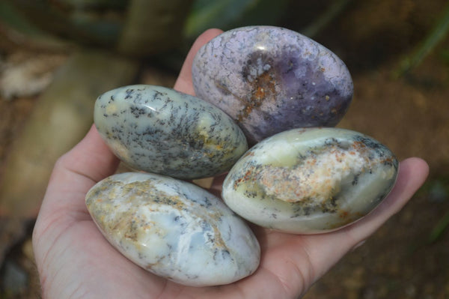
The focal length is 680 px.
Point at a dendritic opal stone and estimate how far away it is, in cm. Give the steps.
Location: (310, 179)
Edge pixels: (222, 192), (397, 167)
Span in pixels = sqrt((397 - 222)**2 + (192 - 167)**2) = 177 px
True span ~ 6.9 cm
Depth = focal length * true span / span in pixels = 680 * 6.9 / 177 = 26.5 cm
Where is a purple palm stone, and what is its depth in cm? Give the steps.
Location: (272, 80)
Edge pixels: (194, 65), (351, 95)
Span in pixels = sqrt((351 - 194)**2 + (95 - 65)**2) = 160 px
True span ~ 6.7 cm
Depth = focal length * true span / span in pixels = 680 * 6.7 / 160 = 28.5 cm
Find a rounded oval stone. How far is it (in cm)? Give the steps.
Location: (173, 229)
Edge pixels: (89, 192), (257, 265)
Span in pixels = sqrt((257 - 89)**2 + (265 - 192)**2) = 183 px
True span ~ 7.1 cm
Depth = focal length * true span / span in pixels = 680 * 7.1 / 183 = 26.4 cm
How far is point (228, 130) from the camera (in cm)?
28.3
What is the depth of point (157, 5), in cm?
37.5
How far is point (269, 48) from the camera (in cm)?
28.1
